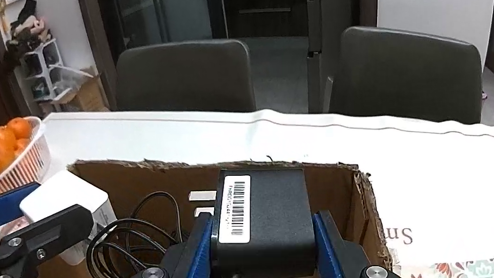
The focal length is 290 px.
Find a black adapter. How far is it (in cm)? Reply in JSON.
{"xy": [262, 233], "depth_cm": 10.7}
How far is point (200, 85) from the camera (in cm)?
60.4
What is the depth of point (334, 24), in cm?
136.9
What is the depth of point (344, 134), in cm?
46.2
